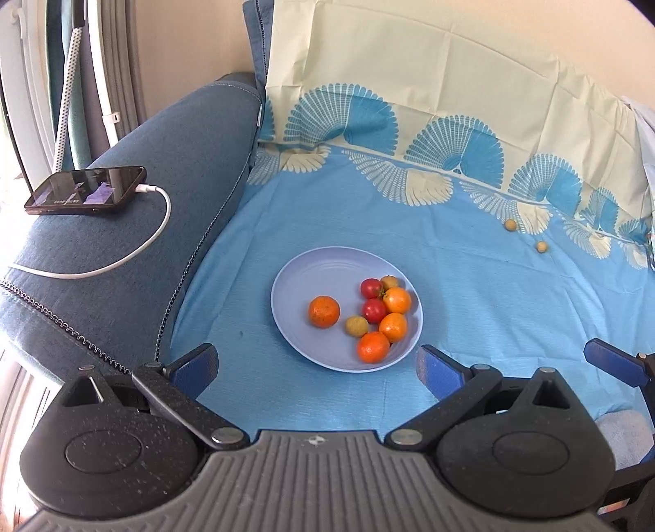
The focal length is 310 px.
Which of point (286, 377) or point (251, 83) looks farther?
point (251, 83)

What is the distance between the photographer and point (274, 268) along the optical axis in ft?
1.405

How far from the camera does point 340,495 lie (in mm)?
41

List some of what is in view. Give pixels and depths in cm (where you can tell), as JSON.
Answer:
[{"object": "white cable", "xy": [122, 257]}, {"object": "phone", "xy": [85, 190], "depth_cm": 24.4}, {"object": "cream cloth", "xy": [430, 77], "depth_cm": 53.6}]

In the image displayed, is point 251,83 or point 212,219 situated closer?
point 212,219

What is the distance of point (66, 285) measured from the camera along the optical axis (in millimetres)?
189

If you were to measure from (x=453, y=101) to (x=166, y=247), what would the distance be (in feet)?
2.120

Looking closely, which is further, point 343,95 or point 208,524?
point 343,95

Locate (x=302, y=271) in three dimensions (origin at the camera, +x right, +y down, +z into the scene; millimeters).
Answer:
(-23, -3, 412)

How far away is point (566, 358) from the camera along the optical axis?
35.9 centimetres

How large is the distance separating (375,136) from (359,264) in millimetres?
356

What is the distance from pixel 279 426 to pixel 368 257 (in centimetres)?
25.8

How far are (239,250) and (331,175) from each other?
25.6cm

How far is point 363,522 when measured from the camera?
0.115 feet

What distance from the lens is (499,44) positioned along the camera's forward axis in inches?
17.96

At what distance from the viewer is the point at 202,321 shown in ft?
1.161

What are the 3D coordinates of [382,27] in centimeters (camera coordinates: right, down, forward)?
(13.2, -52.2, 47.8)

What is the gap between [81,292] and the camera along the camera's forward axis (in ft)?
0.642
